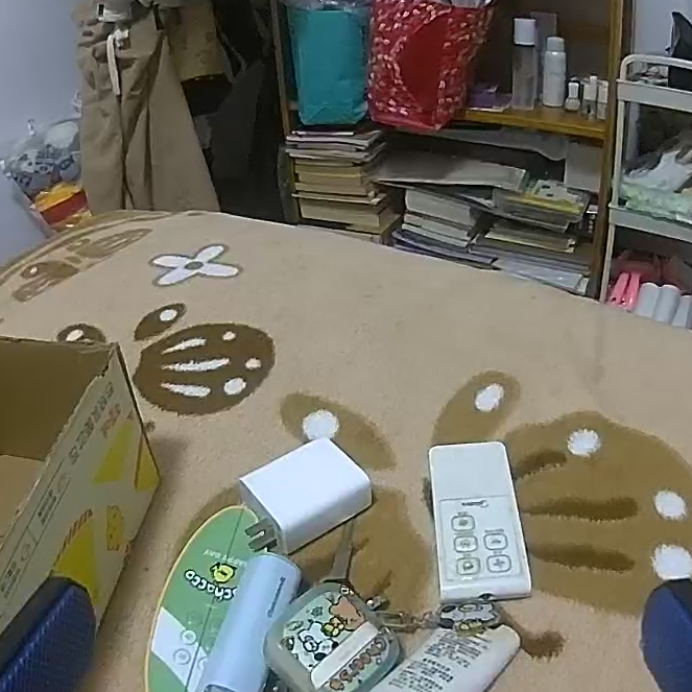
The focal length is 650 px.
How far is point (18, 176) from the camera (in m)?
1.218
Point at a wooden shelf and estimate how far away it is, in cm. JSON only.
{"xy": [617, 16], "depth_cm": 87.2}
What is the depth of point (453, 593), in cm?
31.9
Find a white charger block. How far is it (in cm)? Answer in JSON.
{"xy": [306, 504], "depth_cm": 35.4}
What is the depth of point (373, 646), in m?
0.282
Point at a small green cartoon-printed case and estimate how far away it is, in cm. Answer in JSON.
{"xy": [332, 648], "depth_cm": 27.5}
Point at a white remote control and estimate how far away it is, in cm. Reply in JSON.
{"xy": [478, 524], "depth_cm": 34.8}
